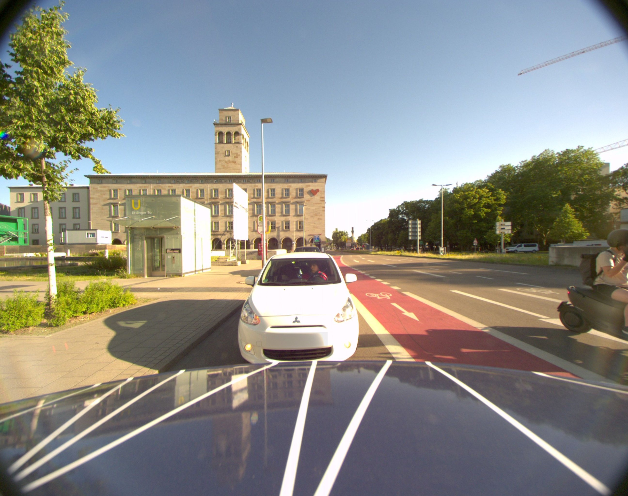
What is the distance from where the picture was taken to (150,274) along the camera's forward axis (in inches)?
463

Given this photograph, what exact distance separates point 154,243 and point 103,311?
801 centimetres

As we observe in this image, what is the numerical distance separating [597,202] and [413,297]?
2927 inches

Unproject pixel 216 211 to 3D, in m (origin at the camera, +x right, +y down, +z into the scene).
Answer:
(-26.75, -10.56, 59.99)

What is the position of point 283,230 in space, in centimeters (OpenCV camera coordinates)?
(-798, -492, 5596)

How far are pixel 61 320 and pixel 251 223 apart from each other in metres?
53.1

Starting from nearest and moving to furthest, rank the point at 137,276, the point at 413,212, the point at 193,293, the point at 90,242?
the point at 193,293, the point at 137,276, the point at 90,242, the point at 413,212

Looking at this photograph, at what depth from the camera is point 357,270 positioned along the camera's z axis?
601 inches

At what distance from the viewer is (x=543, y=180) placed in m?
53.7

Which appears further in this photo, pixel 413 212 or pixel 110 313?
pixel 413 212

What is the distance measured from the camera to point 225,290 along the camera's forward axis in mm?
8263

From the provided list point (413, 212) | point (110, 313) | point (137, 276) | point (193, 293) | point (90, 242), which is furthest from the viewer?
point (413, 212)

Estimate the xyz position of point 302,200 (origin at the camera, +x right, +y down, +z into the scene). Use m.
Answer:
(-3.27, -12.57, 55.69)

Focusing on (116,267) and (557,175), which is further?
(557,175)

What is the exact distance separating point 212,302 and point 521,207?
240ft

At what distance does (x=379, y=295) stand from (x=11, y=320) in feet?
27.7

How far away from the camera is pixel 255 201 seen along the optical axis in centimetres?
5541

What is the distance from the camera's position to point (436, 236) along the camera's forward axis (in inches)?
2114

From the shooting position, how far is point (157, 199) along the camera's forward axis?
11.2 m

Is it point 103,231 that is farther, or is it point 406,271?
point 103,231

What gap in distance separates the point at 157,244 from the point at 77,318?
416 inches

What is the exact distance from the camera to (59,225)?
58.3 m

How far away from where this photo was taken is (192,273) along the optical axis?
12.4 m
